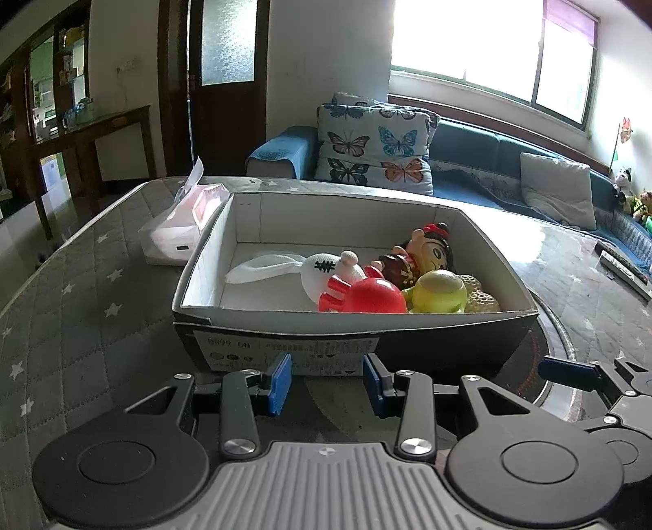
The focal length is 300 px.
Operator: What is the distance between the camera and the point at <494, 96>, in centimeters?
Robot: 185.3 cm from the camera.
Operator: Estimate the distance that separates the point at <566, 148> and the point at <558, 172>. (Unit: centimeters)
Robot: They're about 72.6 cm apart.
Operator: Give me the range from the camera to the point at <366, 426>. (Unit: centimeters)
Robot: Depth: 20.0 cm.
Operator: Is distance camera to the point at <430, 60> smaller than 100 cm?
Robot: no
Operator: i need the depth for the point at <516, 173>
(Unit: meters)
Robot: Roughly 1.593 m from the viewpoint.
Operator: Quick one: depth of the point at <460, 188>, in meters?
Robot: Roughly 1.577 m.
